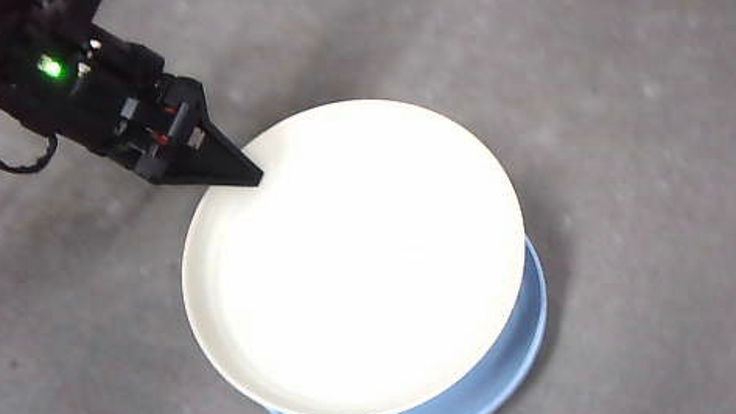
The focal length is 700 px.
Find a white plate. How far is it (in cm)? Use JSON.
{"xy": [353, 280], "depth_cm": 43.4}
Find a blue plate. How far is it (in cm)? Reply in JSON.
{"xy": [467, 403], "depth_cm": 41.0}
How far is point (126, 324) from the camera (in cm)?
47.8
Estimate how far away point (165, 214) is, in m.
0.520
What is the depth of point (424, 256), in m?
0.431
